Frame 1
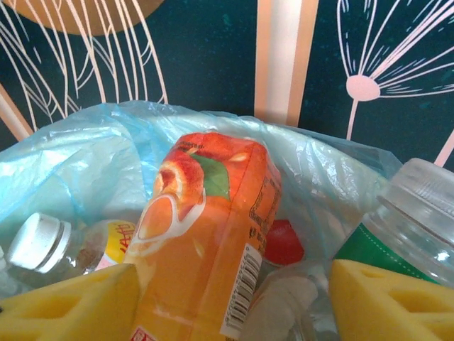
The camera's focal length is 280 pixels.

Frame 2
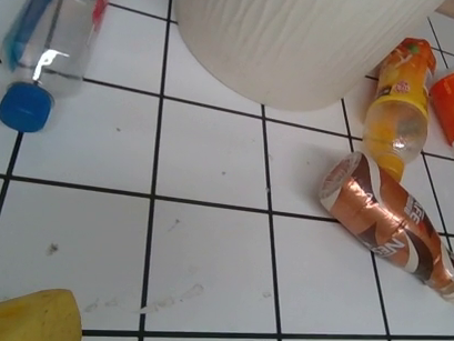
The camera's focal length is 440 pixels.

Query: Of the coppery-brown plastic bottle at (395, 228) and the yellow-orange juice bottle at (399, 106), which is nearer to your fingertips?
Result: The coppery-brown plastic bottle.
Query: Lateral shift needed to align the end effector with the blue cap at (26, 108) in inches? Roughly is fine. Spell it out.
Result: Left by seven inches.
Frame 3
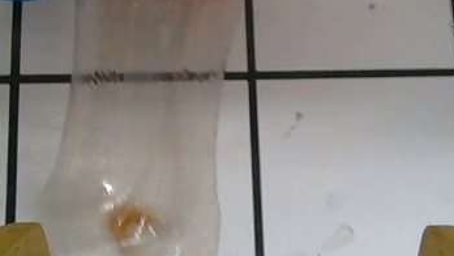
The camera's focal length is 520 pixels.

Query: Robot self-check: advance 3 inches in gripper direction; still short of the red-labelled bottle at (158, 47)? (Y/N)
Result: Y.
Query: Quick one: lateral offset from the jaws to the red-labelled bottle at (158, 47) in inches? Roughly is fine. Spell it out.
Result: Left by one inch.
